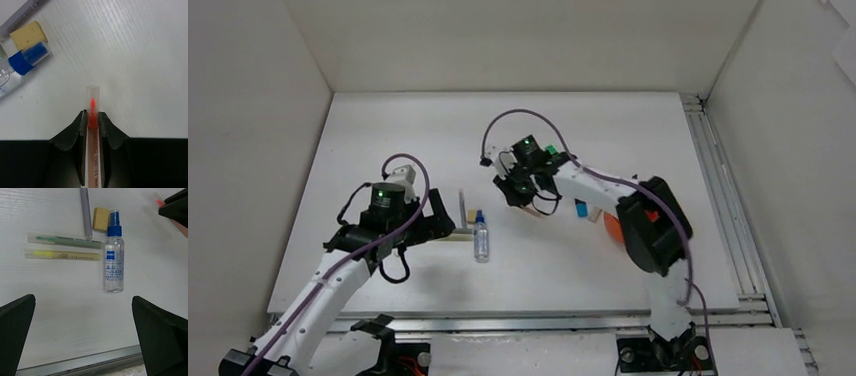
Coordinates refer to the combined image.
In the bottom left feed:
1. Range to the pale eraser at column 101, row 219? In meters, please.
0.250 meters
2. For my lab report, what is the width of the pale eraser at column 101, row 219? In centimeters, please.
2.5 centimeters
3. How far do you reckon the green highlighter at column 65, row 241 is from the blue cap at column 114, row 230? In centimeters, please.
7.8 centimeters
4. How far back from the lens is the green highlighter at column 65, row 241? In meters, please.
0.240 meters
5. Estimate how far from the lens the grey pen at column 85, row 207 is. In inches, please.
9.5 inches
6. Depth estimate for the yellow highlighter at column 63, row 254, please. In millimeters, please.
242 millimeters
